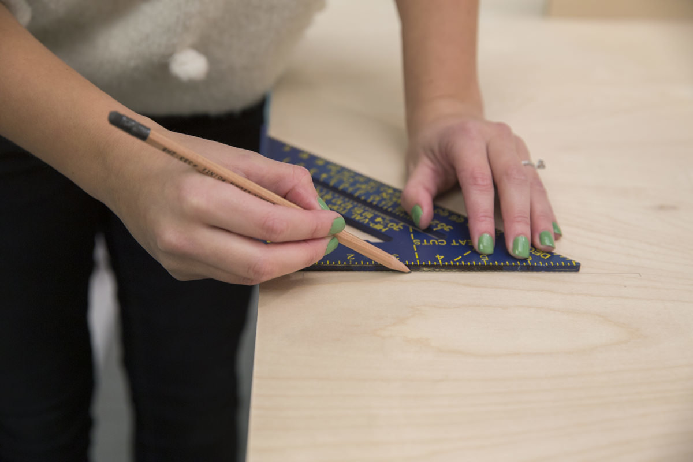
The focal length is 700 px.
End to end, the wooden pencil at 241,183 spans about 0.17 m.
